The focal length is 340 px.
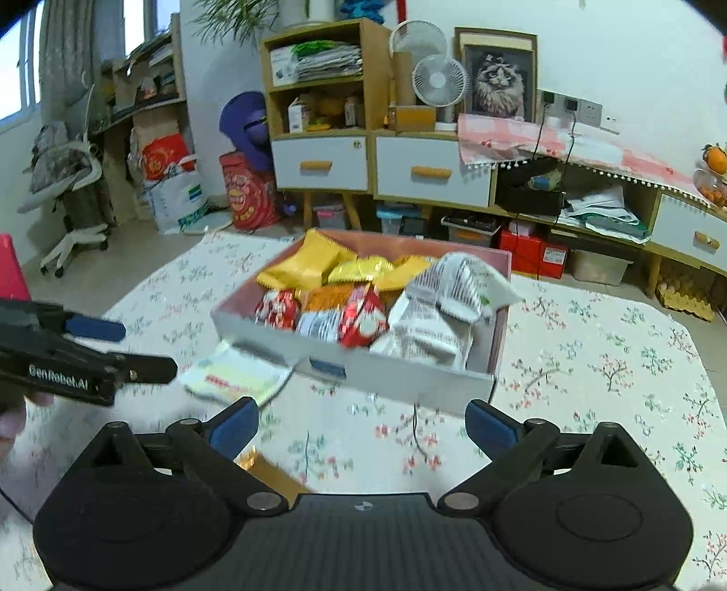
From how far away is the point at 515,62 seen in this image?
80.5 centimetres

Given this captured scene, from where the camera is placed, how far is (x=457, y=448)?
219 millimetres

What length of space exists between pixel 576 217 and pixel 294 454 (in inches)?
39.44

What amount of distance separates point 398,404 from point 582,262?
0.992m

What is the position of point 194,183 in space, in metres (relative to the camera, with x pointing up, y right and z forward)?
(0.693, -0.859, 1.446)

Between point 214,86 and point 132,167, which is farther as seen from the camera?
point 132,167

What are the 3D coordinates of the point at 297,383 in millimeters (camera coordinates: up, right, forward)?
(-52, -57, 279)

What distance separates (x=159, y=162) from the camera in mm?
1268

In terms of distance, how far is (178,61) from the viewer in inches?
47.42

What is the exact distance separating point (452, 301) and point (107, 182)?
2.400 meters

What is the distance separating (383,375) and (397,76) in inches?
42.02

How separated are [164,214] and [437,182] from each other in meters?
1.334

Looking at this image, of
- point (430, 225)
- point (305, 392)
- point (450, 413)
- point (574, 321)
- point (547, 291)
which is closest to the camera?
point (450, 413)

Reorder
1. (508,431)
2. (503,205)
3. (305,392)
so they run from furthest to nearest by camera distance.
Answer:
(503,205) > (305,392) > (508,431)

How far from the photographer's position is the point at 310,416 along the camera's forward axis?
250 millimetres

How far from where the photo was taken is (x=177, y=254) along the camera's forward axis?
4.332 feet

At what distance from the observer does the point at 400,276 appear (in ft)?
0.972

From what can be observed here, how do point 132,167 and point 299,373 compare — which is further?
point 132,167

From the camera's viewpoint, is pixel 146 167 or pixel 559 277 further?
pixel 146 167

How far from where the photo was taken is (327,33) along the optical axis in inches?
31.29

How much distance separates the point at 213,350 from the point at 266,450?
0.449ft

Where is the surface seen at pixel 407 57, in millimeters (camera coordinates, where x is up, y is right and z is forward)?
(850, 135, 841)

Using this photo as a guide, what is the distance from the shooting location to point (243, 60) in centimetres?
114.2
